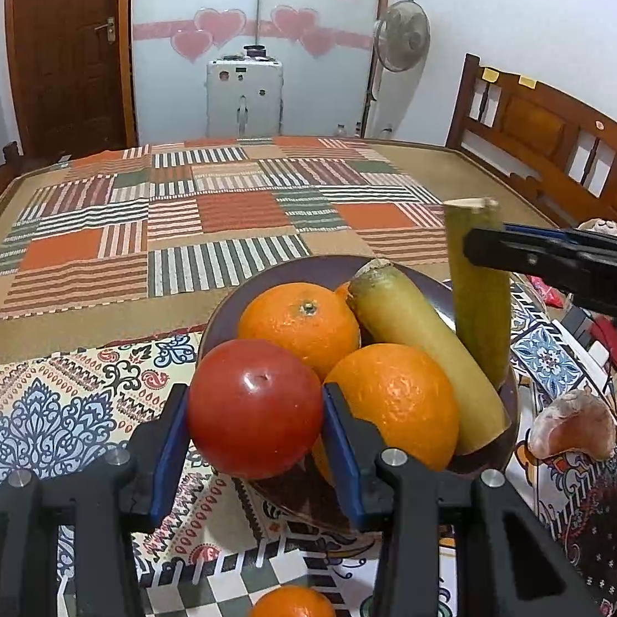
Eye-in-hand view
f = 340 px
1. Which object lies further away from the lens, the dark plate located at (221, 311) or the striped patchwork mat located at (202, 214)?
the striped patchwork mat
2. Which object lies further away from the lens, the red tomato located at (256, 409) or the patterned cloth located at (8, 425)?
the patterned cloth
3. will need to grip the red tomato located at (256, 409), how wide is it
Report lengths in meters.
0.04 meters
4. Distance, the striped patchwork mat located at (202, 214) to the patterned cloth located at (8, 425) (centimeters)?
61 centimeters
